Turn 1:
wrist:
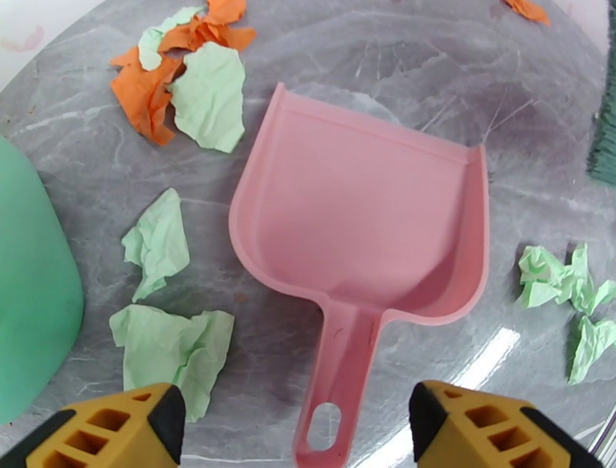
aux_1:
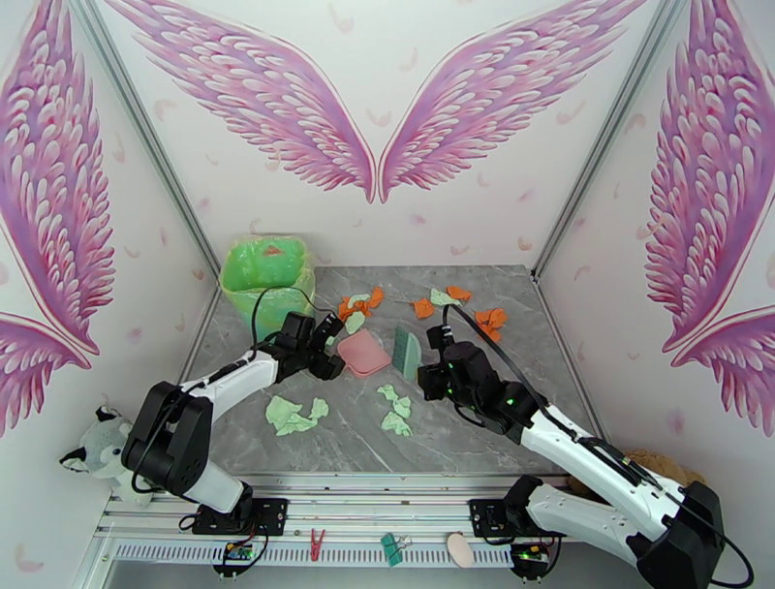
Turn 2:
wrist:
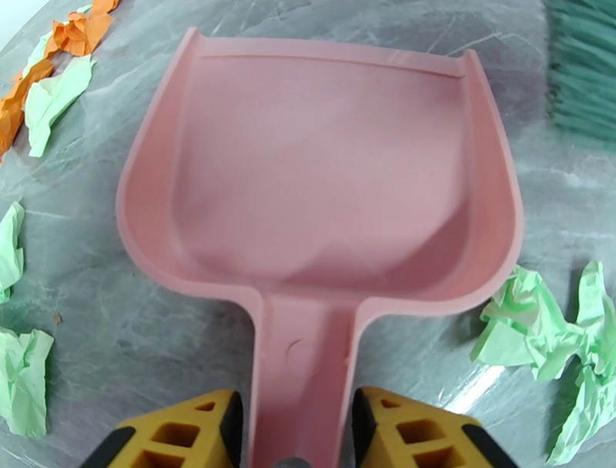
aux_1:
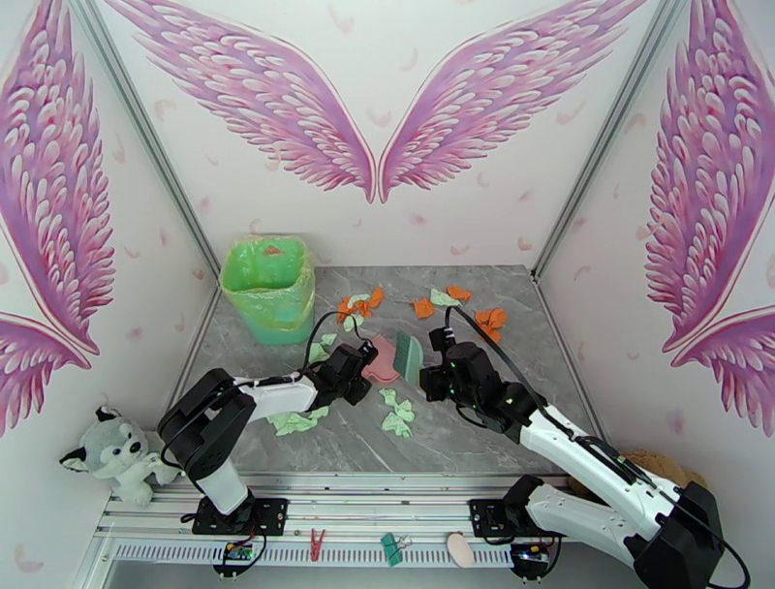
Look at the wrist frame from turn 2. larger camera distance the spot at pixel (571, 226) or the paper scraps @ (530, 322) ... The spot at pixel (571, 226)
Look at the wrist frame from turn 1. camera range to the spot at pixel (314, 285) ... 17 cm
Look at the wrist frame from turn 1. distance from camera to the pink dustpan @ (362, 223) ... 18 cm
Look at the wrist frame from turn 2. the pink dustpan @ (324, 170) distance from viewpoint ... 12 cm
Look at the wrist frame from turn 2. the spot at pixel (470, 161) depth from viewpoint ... 12 cm
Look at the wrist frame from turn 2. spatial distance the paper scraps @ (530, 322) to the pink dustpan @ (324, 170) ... 9 cm
